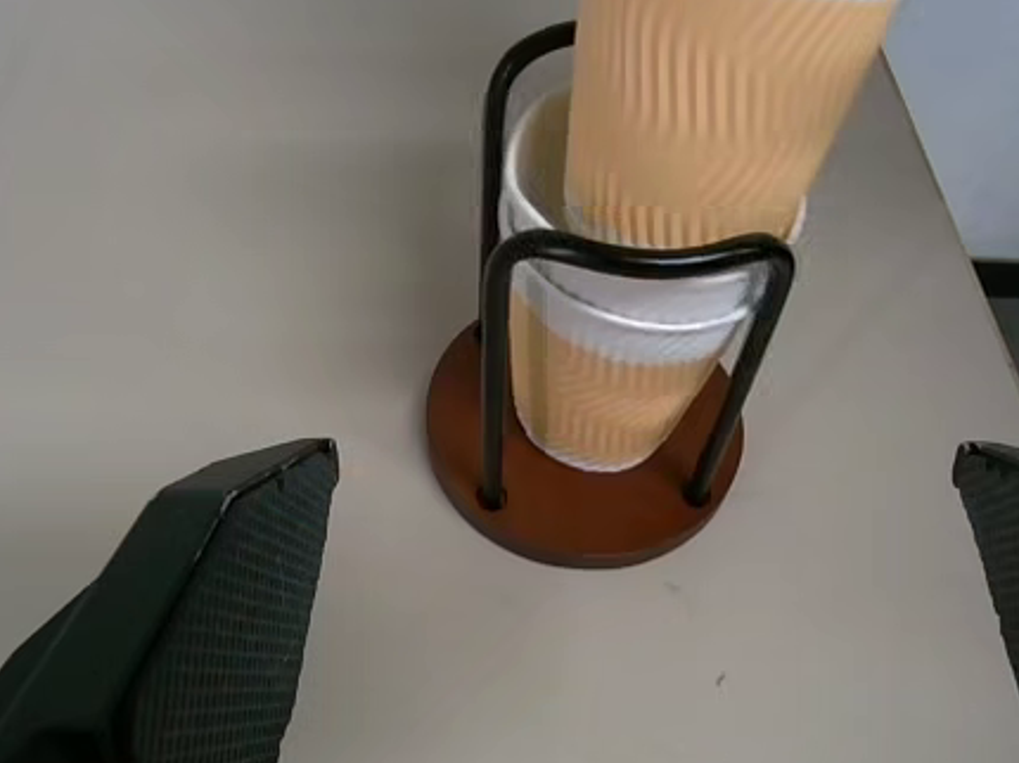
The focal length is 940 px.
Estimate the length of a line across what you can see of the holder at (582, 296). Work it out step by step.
True span ≈ 7.3 cm
Endpoints: (480, 277), (773, 333)
Span in the image = sqrt((773 - 480)^2 + (333 - 277)^2) = 298 px
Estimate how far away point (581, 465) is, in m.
0.28
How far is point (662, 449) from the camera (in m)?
0.29
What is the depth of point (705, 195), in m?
0.19
